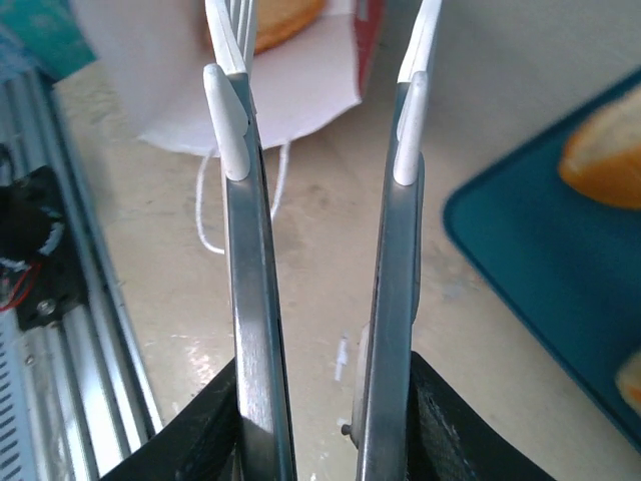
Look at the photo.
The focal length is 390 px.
- Need to know the nearer one: the spot at (x=415, y=418) or the spot at (x=438, y=163).
= spot at (x=415, y=418)
- How far back from the lens is the spot at (x=89, y=172) (cm)? Round it.
= 46
- Which has more distance from the camera: the spot at (x=246, y=379) or the spot at (x=474, y=146)?
= spot at (x=474, y=146)
- How far away does the spot at (x=150, y=436) sit from the point where this was shot (cm)? Round it.
= 31
- What's the distance from my viewpoint to the spot at (x=71, y=411) (cm)? Round it.
= 34
